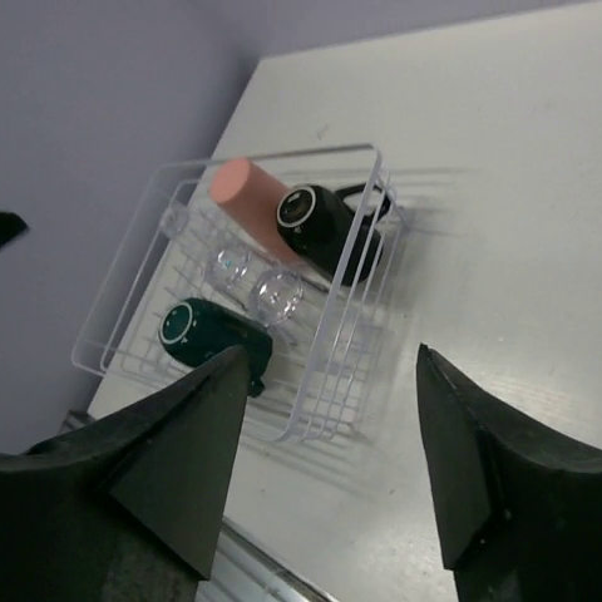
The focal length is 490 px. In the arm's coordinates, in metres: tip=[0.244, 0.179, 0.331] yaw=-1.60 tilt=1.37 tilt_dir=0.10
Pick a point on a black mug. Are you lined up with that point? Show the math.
Black mug: at (314, 213)
Where the gripper would land if it went straight down: (565, 470)
Error right in the image ≈ -0.163 m
Error up in the image ≈ 0.234 m
Image right, in the arm's axes = (cos(yaw), sin(yaw)) = (cos(-1.60), sin(-1.60)) = (-0.029, -1.000)
Image up, in the arm's axes = (-sin(yaw), cos(yaw)) = (1.000, -0.029)
Move = error right × image right + error up × image up = -0.163 × (-0.029, -1.000) + 0.234 × (1.000, -0.029) = (0.239, 0.156) m
New position = tip + move = (0.244, 0.179) + (0.239, 0.156) = (0.483, 0.335) m
Distance to move = √(0.239² + 0.156²) = 0.285 m
Lined up (within 0.02 m)? 0.285 ≥ 0.02, so no
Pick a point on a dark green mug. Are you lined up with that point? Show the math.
Dark green mug: at (196, 329)
Where the gripper would land if it went straight down: (565, 470)
Error right in the image ≈ -0.303 m
Error up in the image ≈ 0.142 m
Image right, in the arm's axes = (cos(yaw), sin(yaw)) = (cos(-1.60), sin(-1.60)) = (-0.029, -1.000)
Image up, in the arm's axes = (-sin(yaw), cos(yaw)) = (1.000, -0.029)
Move = error right × image right + error up × image up = -0.303 × (-0.029, -1.000) + 0.142 × (1.000, -0.029) = (0.151, 0.299) m
New position = tip + move = (0.244, 0.179) + (0.151, 0.299) = (0.395, 0.478) m
Distance to move = √(0.151² + 0.299²) = 0.335 m
Lined up (within 0.02 m)? 0.335 ≥ 0.02, so no
